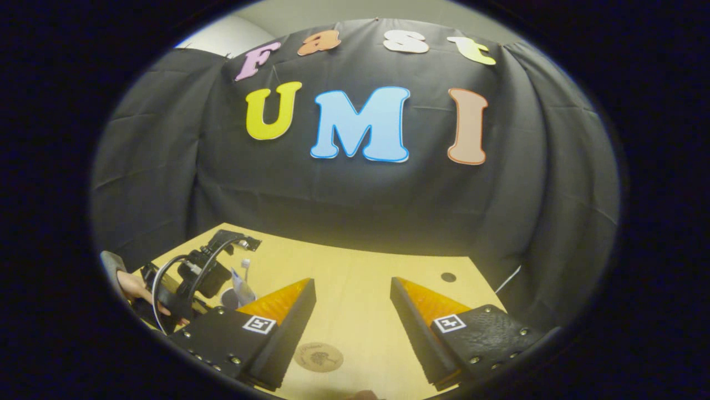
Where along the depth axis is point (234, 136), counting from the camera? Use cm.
65.4
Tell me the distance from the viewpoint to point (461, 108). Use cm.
43.6
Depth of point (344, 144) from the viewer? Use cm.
58.4
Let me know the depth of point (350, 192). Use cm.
61.6
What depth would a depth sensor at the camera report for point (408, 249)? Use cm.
61.8
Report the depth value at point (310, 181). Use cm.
64.5
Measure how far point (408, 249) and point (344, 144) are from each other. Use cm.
48.4
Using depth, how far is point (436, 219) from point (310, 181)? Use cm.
48.1
